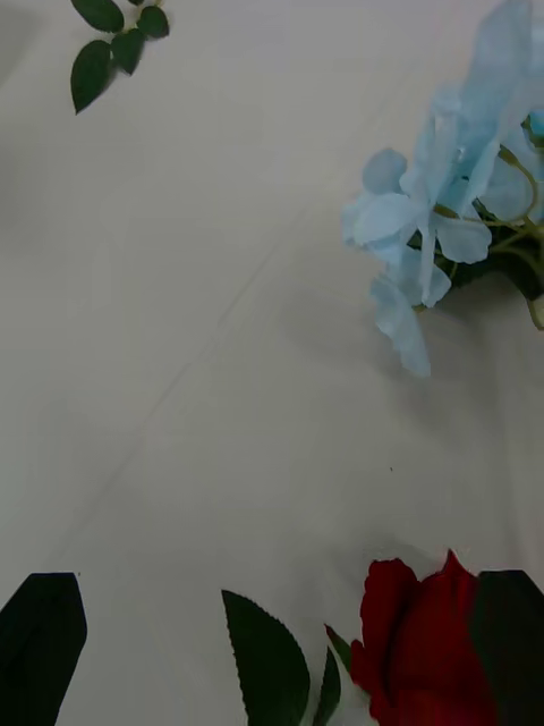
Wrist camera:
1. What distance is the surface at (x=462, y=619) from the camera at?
It's 0.151 metres away.
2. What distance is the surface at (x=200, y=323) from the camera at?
It's 0.304 metres away.
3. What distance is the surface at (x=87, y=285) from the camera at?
It's 0.360 metres away.
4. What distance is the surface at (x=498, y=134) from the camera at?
It's 0.140 metres away.
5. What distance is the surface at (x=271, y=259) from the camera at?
It's 0.297 metres away.
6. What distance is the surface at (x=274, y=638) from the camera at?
It's 0.178 metres away.
